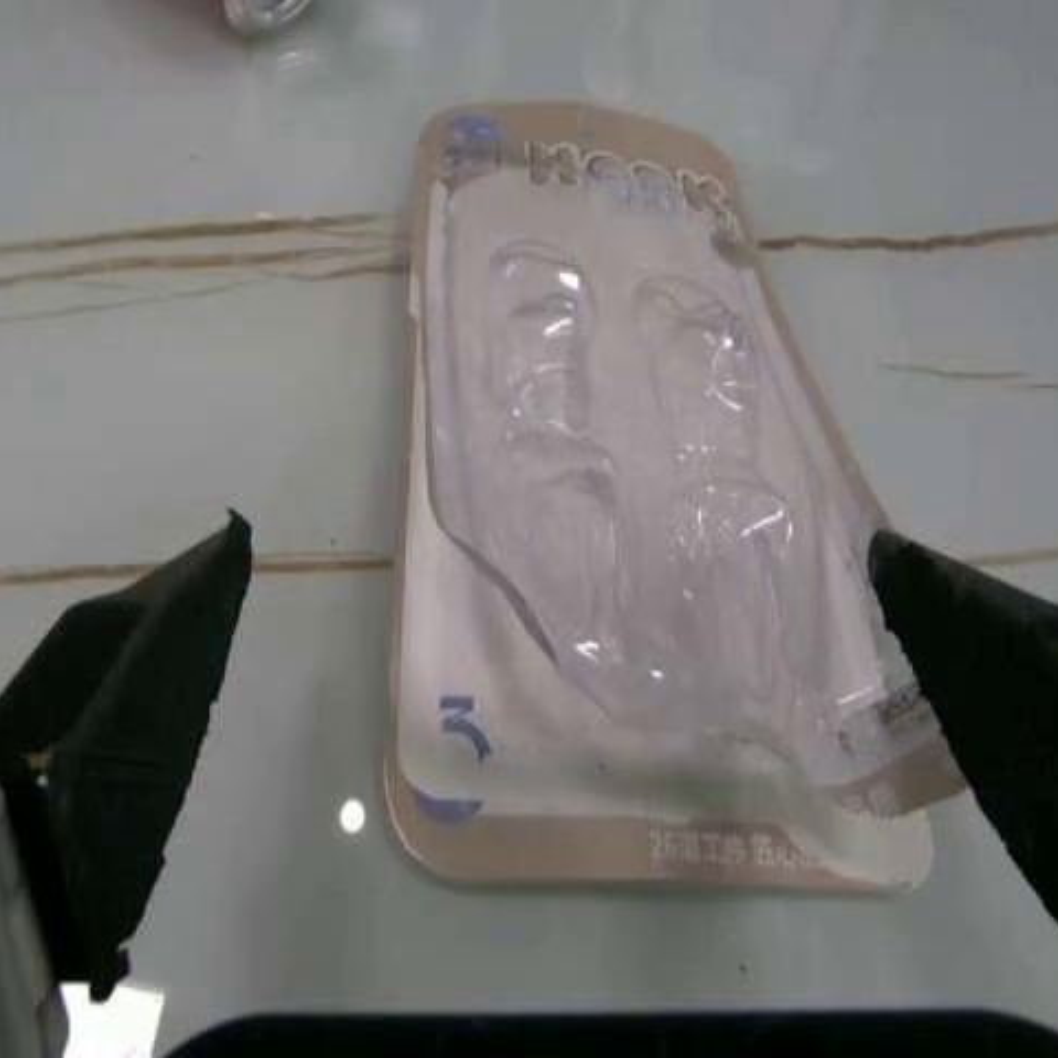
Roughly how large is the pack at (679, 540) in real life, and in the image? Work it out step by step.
Actual size: about 19.4 cm
Opposite edges: (671, 885), (690, 136)
Apparent size = sqrt((690 - 671)^2 + (885 - 136)^2) = 749 px
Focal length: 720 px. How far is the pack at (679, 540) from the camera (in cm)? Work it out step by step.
Distance = focal length * actual size / apparent size = 720 * 19.4 / 749 = 18.6 cm
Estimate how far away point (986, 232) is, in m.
0.24
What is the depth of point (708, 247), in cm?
21.8
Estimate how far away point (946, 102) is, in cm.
27.8
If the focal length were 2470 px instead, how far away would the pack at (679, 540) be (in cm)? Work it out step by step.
Distance = focal length * actual size / apparent size = 2470 * 19.4 / 749 = 64.0 cm
